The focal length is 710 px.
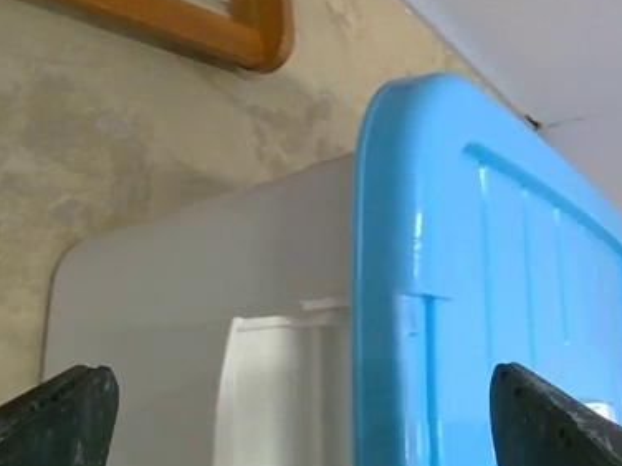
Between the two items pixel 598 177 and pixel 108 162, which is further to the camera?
pixel 598 177

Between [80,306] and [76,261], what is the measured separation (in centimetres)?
2.3

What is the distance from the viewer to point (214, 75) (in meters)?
0.414

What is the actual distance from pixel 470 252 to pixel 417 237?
32 mm

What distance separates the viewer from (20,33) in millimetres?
311

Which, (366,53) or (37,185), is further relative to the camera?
(366,53)

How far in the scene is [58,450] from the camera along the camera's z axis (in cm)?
11.7

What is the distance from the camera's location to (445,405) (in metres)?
0.180

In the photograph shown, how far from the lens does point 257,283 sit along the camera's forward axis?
21.7 cm

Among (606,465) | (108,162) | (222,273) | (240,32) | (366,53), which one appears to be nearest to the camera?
(606,465)

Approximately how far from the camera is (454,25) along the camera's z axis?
2.473 ft

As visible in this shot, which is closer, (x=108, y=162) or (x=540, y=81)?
(x=108, y=162)

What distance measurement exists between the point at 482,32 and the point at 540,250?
55.9cm

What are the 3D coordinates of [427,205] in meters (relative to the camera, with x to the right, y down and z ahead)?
(0.030, -0.007, 0.186)

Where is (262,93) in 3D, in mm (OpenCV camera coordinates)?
(-30, -87, 451)

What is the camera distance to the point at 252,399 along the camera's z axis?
185mm

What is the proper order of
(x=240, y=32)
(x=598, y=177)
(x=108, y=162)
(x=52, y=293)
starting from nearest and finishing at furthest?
(x=52, y=293) < (x=108, y=162) < (x=240, y=32) < (x=598, y=177)

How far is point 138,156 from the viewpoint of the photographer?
0.356 metres

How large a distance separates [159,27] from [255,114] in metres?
0.099

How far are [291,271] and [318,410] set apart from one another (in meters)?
0.043

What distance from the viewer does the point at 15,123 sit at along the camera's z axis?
0.302 m

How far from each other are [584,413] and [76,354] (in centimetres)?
21.3

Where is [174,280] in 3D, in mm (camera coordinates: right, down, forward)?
(-47, 16, 245)
